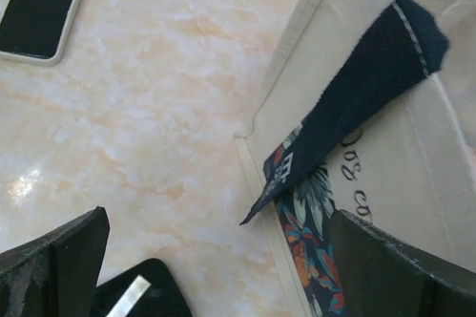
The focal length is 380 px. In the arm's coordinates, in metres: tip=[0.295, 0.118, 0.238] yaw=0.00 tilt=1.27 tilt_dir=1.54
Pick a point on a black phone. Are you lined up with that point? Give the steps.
Black phone: pixel (33, 28)
Spot straight below the gripper: (195, 280)
Error right in the picture: about -0.193 m
Error up in the picture: about 0.267 m
Picture right, in the arm's axes = (cos(yaw), sin(yaw)) = (cos(0.00), sin(0.00)) = (1.000, 0.000)
Picture up, in the arm's axes = (-sin(yaw), cos(yaw)) = (0.000, 1.000)
Move = error right * picture right + error up * picture up = -0.193 * (1.000, 0.000) + 0.267 * (0.000, 1.000) = (-0.193, 0.267) m
New position = tip + move = (0.295, 0.118) + (-0.193, 0.267) = (0.102, 0.385) m
Length of the move = sqrt((-0.193)^2 + 0.267^2) = 0.329 m
Lined up (within 0.02 m)? 0.329 >= 0.02, so no
